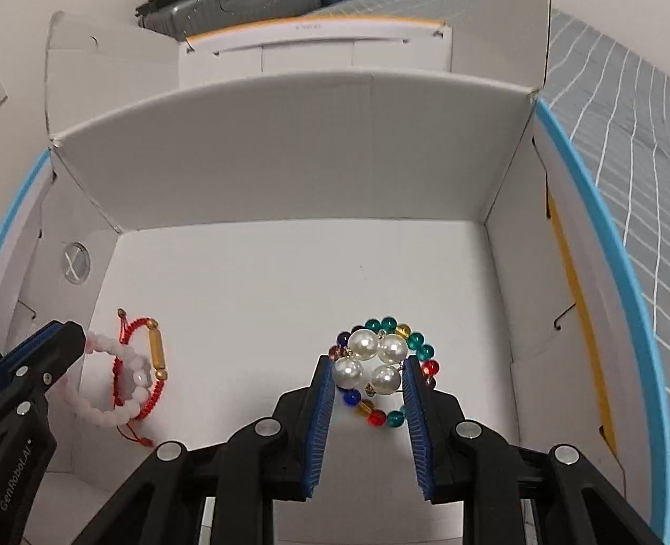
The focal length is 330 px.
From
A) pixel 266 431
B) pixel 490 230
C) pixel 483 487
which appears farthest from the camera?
pixel 490 230

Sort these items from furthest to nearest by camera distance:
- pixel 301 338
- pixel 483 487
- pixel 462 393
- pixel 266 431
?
pixel 301 338 > pixel 462 393 > pixel 266 431 > pixel 483 487

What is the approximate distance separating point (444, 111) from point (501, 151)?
0.047 metres

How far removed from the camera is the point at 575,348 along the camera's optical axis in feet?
0.365

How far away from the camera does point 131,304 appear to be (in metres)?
0.224

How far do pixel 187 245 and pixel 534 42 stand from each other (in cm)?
28.3

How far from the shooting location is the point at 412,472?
15.3 centimetres

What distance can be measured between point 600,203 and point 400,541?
7.73 inches

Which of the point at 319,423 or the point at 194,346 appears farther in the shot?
the point at 194,346

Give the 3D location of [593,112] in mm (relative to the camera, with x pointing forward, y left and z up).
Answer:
(373, -423, 282)

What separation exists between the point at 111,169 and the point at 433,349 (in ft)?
0.854

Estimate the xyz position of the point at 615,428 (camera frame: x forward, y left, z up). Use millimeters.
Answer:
(76, -101, -57)

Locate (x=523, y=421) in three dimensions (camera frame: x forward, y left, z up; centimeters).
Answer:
(15.4, -10.9, -8.7)

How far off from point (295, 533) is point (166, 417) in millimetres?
109

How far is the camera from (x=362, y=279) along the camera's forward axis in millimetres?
217

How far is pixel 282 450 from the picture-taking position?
7.1 cm

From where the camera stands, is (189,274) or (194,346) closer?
(194,346)

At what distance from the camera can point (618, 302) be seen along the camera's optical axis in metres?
0.083

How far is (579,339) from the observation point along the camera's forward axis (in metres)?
0.109

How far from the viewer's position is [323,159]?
19.6 cm

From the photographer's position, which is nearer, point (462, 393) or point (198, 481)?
point (198, 481)

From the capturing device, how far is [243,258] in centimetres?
23.3

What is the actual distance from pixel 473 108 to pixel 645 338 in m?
0.142
